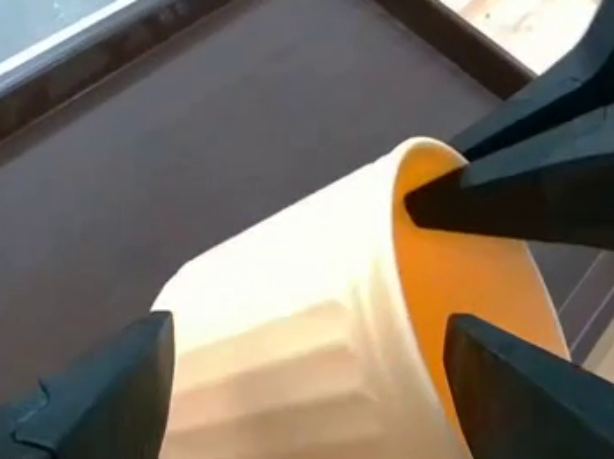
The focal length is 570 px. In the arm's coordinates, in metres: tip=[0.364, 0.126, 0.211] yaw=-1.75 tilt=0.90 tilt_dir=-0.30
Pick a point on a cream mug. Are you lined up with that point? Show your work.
Cream mug: at (314, 361)
Going straight down, the gripper lands at: (318, 343)
Error right in the picture ~ -0.001 m
Error up in the picture ~ -0.003 m
Picture right, in the arm's axes = (cos(yaw), sin(yaw)) = (cos(-1.75), sin(-1.75)) = (-0.178, -0.984)
Picture up, in the arm's axes = (-sin(yaw), cos(yaw)) = (0.984, -0.178)
Move = error right * picture right + error up * picture up = -0.001 * (-0.178, -0.984) + (-0.003) * (0.984, -0.178) = (-0.003, 0.002) m
Goal = tip + move = (0.364, 0.126) + (-0.003, 0.002) = (0.361, 0.128) m
Distance to move = sqrt((-0.003)**2 + 0.002**2) = 0.004 m
Lined up (within 0.02 m)? 0.004 < 0.02, so yes
